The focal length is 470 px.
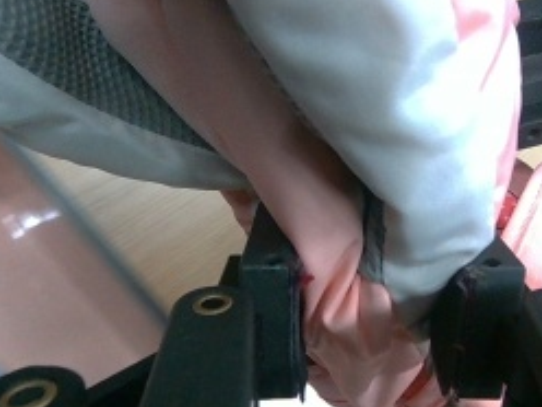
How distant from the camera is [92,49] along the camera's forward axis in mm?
90

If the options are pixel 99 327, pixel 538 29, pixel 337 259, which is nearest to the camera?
pixel 337 259

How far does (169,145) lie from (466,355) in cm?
6.6

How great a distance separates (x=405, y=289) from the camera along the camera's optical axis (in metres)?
0.082

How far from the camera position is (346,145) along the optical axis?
2.68 inches

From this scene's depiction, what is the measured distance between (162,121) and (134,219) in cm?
19.5

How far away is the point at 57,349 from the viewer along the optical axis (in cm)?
24.0

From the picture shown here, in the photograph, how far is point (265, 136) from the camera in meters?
0.080

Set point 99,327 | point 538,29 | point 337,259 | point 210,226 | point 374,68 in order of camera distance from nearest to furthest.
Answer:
point 374,68
point 337,259
point 538,29
point 99,327
point 210,226

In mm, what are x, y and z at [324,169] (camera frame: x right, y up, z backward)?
(9, 6, -81)

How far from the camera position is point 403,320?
0.085 m

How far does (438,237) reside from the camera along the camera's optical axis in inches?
2.93

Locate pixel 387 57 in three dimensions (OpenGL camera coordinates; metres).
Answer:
(0.015, 0.018, -0.058)

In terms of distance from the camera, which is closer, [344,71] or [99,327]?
[344,71]

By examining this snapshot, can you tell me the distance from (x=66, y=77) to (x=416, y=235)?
6.5 cm

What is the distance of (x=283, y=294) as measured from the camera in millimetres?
80

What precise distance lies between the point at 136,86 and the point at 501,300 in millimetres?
75

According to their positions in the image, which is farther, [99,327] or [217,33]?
[99,327]

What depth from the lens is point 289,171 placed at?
80 millimetres

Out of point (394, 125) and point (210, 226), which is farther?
point (210, 226)

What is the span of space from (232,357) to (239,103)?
40 millimetres

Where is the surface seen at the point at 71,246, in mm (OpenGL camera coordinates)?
(-106, -23, -262)

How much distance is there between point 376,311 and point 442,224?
21 mm
